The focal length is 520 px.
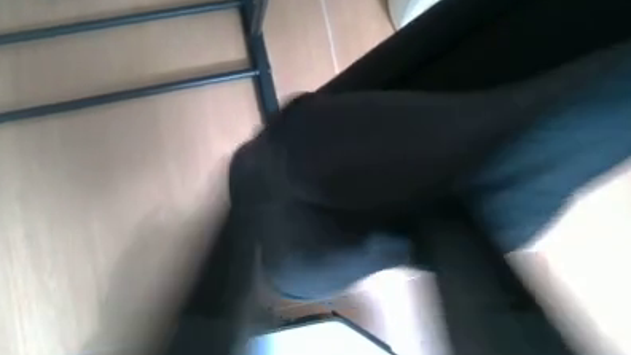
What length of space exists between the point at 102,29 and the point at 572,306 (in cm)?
127.3

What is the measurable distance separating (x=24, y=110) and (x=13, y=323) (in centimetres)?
44.0

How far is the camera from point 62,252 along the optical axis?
3.468 feet

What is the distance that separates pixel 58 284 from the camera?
1.048 meters

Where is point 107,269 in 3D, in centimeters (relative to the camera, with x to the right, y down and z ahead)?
(-43.6, 19.3, 107.1)

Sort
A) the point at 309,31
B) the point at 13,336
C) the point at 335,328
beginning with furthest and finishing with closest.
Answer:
the point at 309,31 → the point at 13,336 → the point at 335,328

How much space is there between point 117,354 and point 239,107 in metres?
0.586

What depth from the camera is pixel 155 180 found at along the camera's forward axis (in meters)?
1.113

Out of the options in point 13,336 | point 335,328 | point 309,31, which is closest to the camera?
point 335,328

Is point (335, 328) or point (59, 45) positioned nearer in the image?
point (335, 328)

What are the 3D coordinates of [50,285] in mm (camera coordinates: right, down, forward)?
(-546, 223, 1044)

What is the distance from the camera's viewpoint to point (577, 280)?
4.224 feet

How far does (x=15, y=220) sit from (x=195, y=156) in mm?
389

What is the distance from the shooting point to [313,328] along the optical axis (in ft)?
2.885

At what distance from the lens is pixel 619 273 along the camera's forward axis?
131.5 cm

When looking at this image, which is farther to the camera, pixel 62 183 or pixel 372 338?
pixel 62 183

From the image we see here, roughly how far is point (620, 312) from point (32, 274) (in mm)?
1367

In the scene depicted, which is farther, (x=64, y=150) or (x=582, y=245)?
(x=582, y=245)

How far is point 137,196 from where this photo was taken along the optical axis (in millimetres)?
1102

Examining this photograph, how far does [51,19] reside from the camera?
3.620 feet

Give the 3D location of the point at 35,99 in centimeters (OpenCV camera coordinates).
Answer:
(-59.3, -16.5, 108.1)

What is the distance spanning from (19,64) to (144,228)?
1.435 feet

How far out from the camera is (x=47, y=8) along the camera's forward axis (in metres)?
1.104
